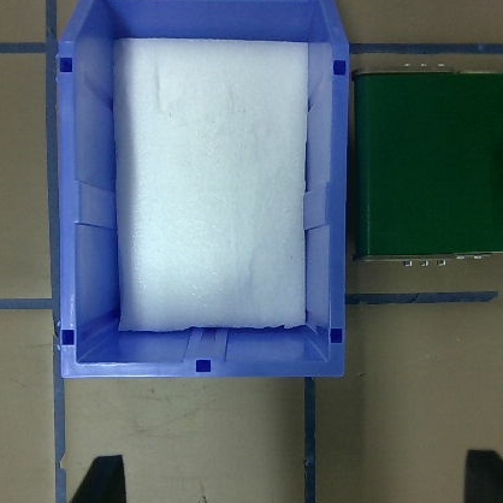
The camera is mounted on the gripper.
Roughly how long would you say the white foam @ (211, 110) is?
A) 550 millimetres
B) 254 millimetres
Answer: B)
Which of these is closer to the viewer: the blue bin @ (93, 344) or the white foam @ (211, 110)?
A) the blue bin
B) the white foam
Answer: A)
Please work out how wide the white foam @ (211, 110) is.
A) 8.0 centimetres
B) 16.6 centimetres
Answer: B)
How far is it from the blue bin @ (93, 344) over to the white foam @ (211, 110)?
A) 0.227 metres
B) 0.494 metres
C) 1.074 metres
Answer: A)
